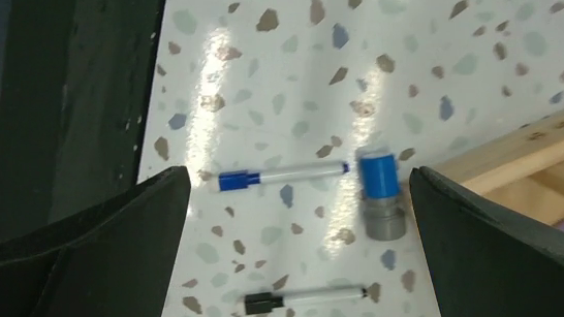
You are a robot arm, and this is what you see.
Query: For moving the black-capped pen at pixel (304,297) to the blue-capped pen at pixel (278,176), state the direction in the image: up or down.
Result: up
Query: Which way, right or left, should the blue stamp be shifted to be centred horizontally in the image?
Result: left
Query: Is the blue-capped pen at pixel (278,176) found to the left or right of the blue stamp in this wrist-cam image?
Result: left
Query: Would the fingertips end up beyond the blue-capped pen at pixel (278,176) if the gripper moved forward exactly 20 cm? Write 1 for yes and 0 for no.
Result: 1
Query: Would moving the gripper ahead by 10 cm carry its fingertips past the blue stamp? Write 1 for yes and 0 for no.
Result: 1
